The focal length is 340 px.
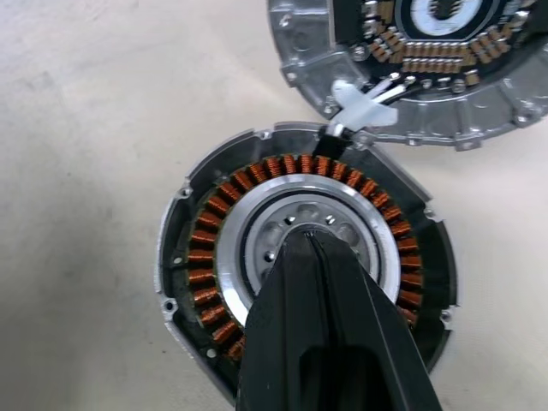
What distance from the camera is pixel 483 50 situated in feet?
0.310

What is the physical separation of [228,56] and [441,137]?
10.6cm

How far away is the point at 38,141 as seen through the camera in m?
0.132

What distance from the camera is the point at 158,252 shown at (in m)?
0.094

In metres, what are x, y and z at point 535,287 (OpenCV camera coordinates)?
(0.113, 0.035, 0.144)

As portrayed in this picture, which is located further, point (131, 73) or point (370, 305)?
point (131, 73)

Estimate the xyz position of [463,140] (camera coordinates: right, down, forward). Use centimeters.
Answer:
(6.4, -2.2, 11.2)

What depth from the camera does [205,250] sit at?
10.5cm

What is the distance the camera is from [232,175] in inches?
4.52

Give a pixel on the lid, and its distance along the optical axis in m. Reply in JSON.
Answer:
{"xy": [412, 60], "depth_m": 0.101}

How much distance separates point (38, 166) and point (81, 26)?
75 millimetres

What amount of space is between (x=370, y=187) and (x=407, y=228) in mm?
19

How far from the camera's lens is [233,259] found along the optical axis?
104 mm

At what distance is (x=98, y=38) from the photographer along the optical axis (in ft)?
0.513

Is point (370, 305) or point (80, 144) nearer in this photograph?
point (370, 305)

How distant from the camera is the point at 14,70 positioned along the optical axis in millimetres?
142

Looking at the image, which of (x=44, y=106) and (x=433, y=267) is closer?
(x=433, y=267)

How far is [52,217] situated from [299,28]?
0.348 feet
